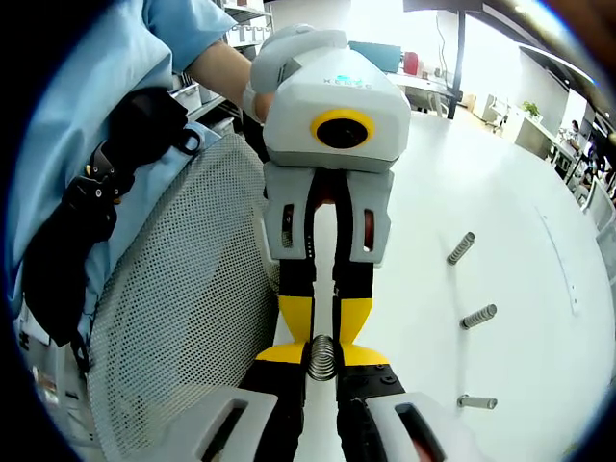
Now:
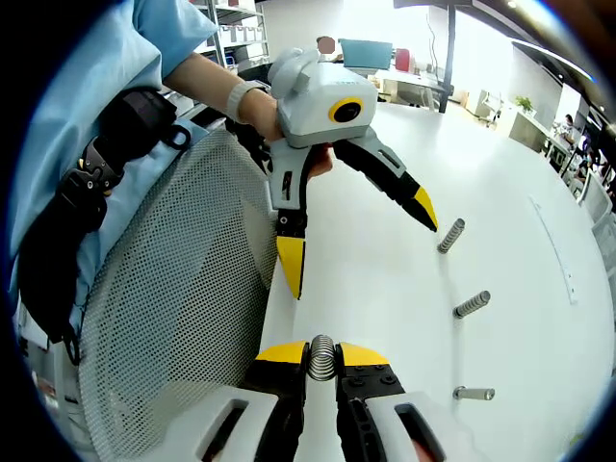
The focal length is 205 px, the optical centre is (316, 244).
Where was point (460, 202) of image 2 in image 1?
[469, 213]
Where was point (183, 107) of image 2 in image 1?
[191, 107]
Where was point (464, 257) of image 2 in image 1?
[471, 268]
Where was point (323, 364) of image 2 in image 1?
on the gripper
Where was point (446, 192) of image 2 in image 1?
[455, 202]
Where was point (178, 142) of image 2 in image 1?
[190, 148]
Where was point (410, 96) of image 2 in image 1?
[418, 100]
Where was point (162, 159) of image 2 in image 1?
[173, 164]
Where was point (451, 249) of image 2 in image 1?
[460, 261]
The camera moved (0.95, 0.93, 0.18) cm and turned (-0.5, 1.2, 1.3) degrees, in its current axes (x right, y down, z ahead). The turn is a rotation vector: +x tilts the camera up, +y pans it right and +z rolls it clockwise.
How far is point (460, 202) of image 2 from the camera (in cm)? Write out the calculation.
Same point in image 1: (469, 213)
Lens distortion: too large to triangulate
Depth by eye ~ 28.5 cm
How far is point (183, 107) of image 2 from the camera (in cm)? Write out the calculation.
Same point in image 1: (191, 107)
Lens distortion: too large to triangulate
Depth by eye ~ 108.5 cm
